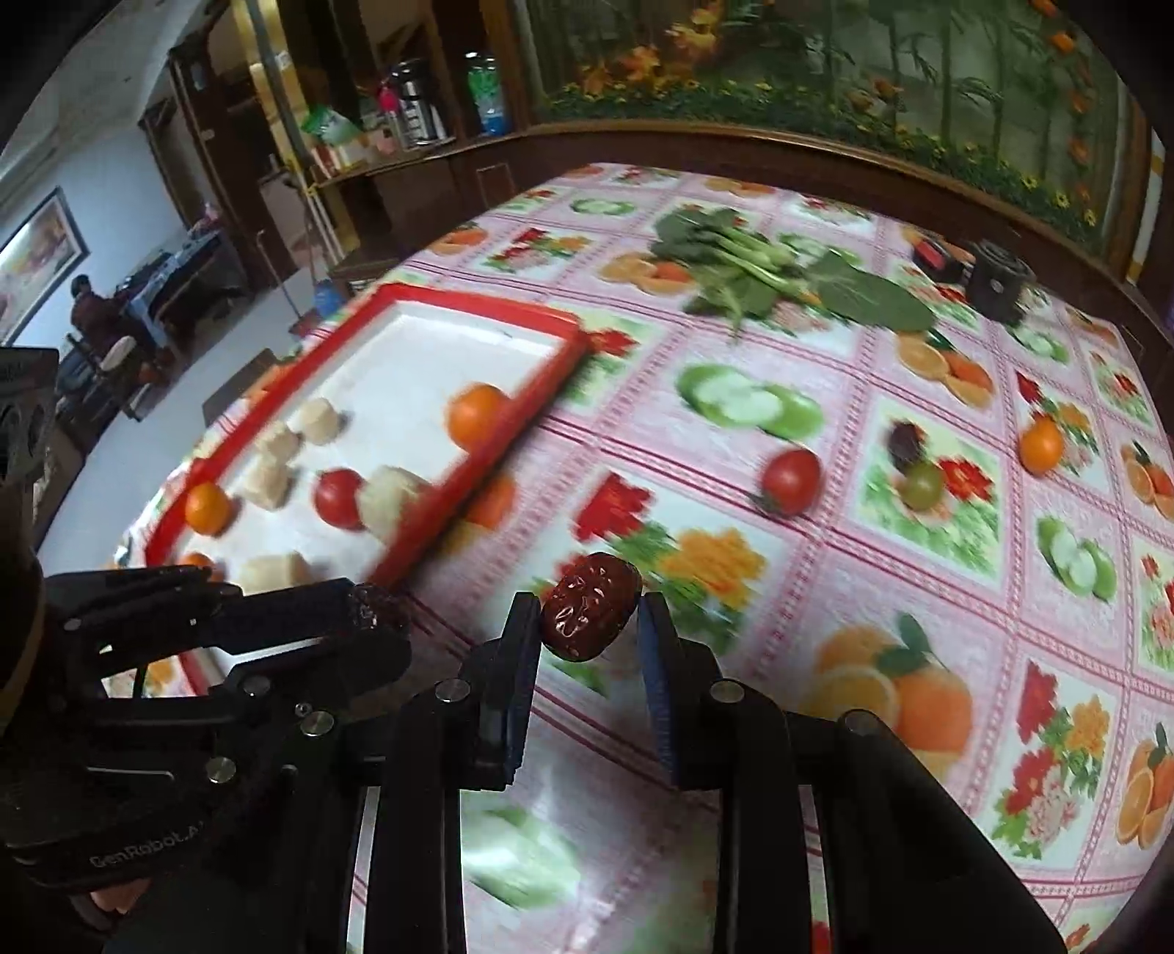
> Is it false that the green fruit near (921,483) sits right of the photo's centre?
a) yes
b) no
b) no
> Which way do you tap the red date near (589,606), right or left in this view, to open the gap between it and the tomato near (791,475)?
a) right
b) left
b) left
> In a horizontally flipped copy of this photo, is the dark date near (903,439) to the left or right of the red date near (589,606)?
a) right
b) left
b) left
